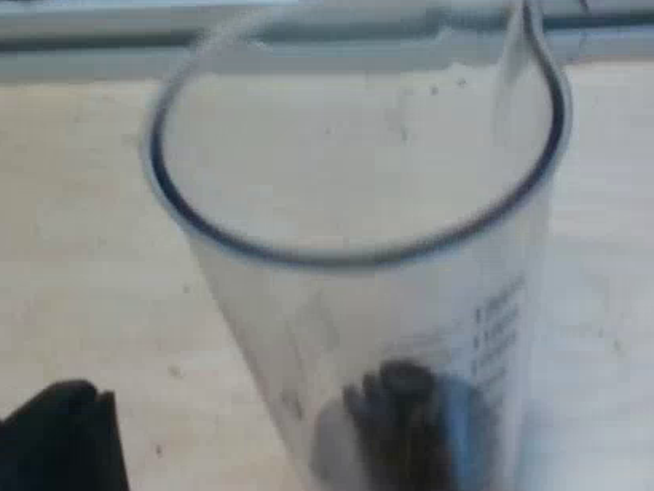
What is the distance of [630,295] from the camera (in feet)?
0.754

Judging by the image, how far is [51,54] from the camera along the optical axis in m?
0.305

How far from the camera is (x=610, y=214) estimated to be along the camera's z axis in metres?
0.247

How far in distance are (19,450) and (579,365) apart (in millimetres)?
149

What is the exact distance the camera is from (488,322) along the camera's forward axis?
0.120 m

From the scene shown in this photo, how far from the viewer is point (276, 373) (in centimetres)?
13.1

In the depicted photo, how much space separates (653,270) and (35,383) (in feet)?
0.496

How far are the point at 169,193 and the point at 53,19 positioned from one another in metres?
0.199

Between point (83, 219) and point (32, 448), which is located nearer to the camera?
point (32, 448)

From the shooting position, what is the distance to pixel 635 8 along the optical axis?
0.895 ft

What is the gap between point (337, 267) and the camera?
0.341 feet

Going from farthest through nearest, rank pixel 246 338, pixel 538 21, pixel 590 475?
pixel 538 21, pixel 590 475, pixel 246 338

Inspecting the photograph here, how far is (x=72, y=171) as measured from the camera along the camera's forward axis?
284mm

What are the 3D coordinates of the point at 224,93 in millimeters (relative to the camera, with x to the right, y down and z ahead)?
(-15, -22, 139)

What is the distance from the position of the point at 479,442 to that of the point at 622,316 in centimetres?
9.2

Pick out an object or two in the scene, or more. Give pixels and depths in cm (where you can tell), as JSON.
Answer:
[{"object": "measuring glass", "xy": [359, 290]}, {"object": "wooden table", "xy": [8, 243], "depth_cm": 26.8}]

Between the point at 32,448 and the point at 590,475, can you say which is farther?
the point at 590,475

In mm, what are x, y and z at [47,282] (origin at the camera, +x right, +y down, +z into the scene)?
(-72, 10, 257)
